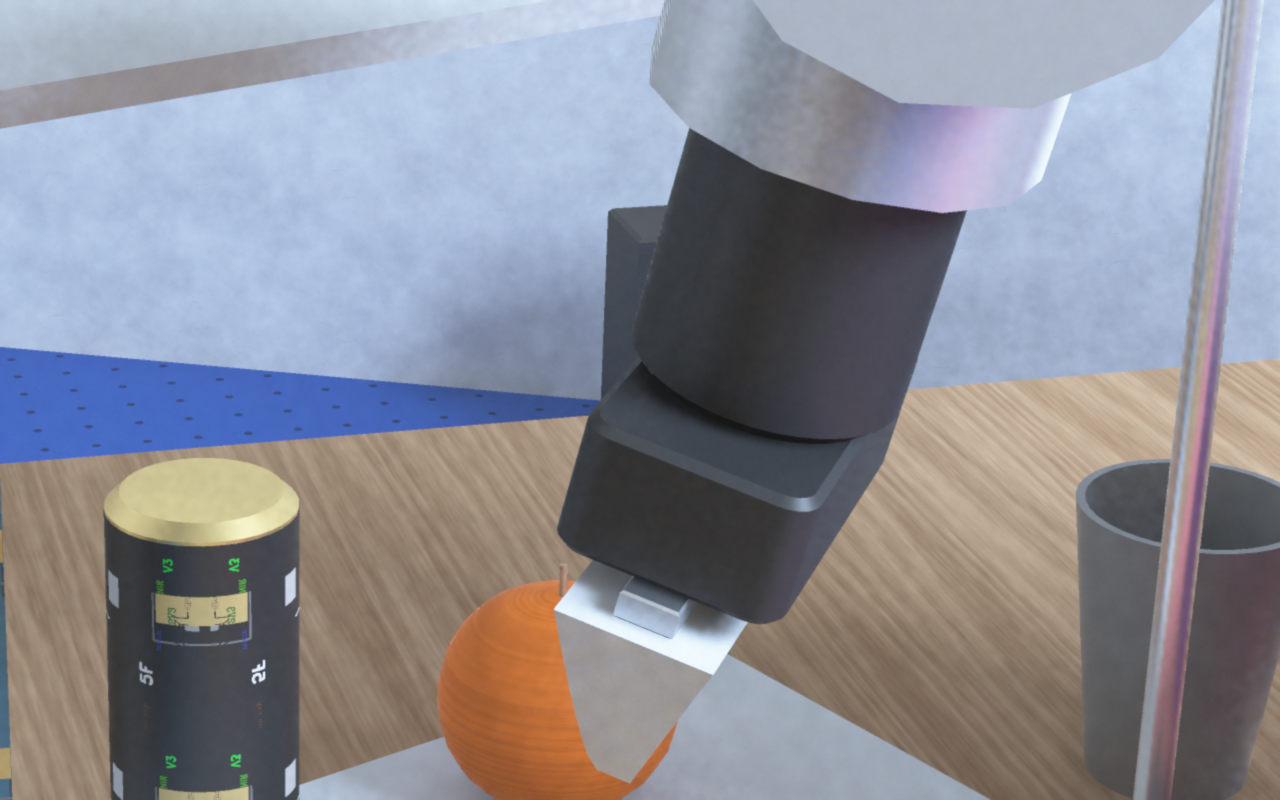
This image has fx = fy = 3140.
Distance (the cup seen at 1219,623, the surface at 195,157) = 2469mm.
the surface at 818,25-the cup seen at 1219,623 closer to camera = The surface at 818,25.
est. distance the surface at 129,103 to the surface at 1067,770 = 503mm.
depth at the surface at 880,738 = 1045mm.
